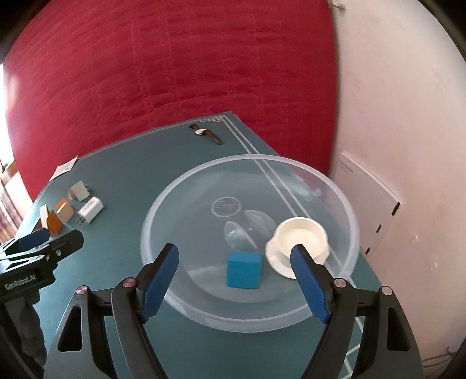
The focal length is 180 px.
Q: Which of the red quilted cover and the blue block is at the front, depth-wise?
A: The blue block.
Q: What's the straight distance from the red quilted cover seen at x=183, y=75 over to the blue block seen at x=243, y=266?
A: 24.0 in.
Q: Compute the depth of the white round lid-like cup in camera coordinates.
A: 6.8 in.
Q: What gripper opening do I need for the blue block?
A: 1.2 in.
